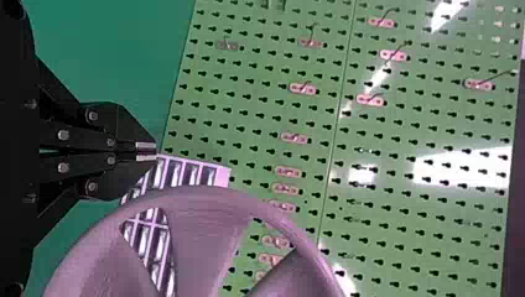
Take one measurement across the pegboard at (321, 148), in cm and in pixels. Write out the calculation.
Actual size ≈ 99.4 cm
Edges: (162, 148), (510, 148)
Size in the image = 510 - 162 = 348 px
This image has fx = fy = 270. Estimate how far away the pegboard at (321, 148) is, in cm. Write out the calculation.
Depth = focal length * actual size / size in the image = 270 * 99.4 / 348 = 77.1 cm
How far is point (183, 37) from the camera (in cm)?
81.4
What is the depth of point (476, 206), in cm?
73.7
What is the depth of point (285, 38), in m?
0.815
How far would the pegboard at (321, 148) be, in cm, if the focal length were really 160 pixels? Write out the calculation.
Depth = focal length * actual size / size in the image = 160 * 99.4 / 348 = 45.7 cm
